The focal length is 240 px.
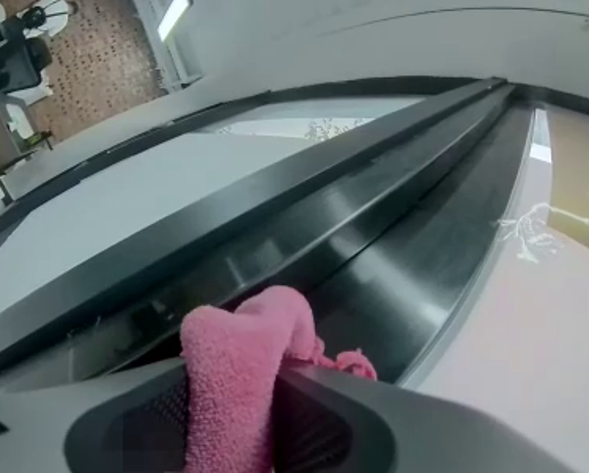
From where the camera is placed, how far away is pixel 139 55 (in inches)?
108.97

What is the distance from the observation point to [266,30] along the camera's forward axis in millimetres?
1604

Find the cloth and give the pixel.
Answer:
(240, 418)

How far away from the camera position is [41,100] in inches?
80.55

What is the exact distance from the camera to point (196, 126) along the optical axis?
1598 mm

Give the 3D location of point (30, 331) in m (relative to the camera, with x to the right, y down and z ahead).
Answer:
(-0.176, 0.068, 0.093)

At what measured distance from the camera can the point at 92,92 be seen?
8.304 ft

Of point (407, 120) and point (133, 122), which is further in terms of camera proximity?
point (133, 122)

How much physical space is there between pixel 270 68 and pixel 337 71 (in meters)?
0.72

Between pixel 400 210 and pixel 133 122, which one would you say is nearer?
pixel 400 210

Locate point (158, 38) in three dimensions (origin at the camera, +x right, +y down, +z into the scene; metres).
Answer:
(-1.952, -3.219, 2.735)

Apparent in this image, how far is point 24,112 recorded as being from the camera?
1.05 m

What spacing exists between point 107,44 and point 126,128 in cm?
219.7

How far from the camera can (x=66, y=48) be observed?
6.580 feet

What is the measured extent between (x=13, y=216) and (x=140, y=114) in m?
1.71

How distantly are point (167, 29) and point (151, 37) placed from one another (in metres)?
1.02

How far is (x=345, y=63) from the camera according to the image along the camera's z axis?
1.30 m

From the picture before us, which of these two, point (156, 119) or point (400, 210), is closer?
point (400, 210)
